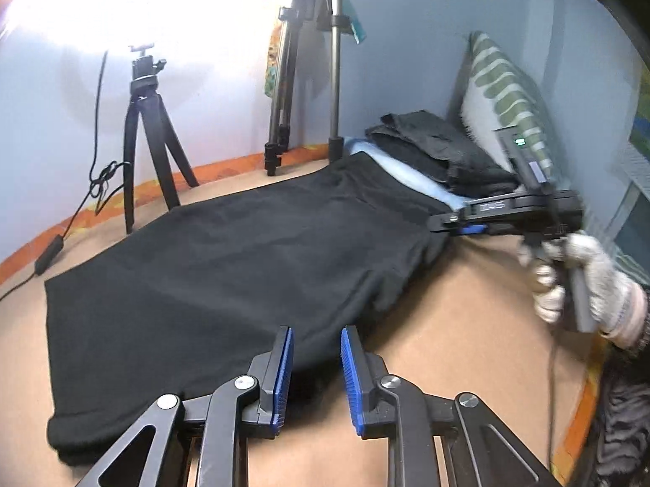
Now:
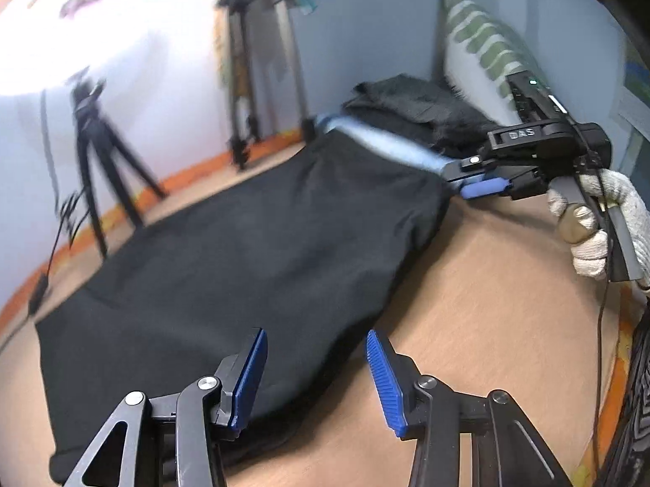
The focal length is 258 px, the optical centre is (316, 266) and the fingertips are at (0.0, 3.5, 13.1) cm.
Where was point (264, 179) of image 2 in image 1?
[294, 186]
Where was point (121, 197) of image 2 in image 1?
[158, 176]
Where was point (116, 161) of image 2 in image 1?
[162, 140]
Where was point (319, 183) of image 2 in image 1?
[343, 198]
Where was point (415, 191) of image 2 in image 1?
[425, 218]
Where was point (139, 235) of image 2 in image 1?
[171, 214]
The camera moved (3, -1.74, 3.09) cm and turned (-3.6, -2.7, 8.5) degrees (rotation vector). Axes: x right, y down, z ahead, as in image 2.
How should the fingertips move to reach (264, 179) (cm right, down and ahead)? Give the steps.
In image 1: (294, 186)
Lens distortion: small
Corrected for the turn = (294, 186) rotated by (3.6, 2.7, -8.5) degrees = (293, 172)
Parallax in x = 293 - 264 = 29 px
Pixels from centre = 293 - 316 = -23 px
Depth = (focal length · move right - pixels from centre · move ahead) / parallax = (258 · 3 - (-23) · 3.09) / 29 = (774 - (-71.07)) / 29 = 845.07 / 29 = 29.1 cm
Right of the camera ≈ -6.2 cm
Down from the camera ≈ -10.4 cm
Offset = (right, down, depth) - fingertips = (-6.2, -10.4, 29.1) - (0.0, 3.5, 13.1) = (-6.2, -13.9, 16.0) cm
Would closing now pinch that exact spot? no
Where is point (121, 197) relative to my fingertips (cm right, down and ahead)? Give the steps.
In image 1: (158, 176)
Lens distortion: too large to triangulate
Estimated depth ≈ 20.4 cm
Right of the camera ≈ -20.2 cm
Down from the camera ≈ -7.1 cm
Offset = (right, down, depth) - fingertips = (-20.2, -7.1, 20.4) - (0.0, 3.5, 13.1) = (-20.2, -10.6, 7.3) cm
Would closing now pinch that exact spot? no
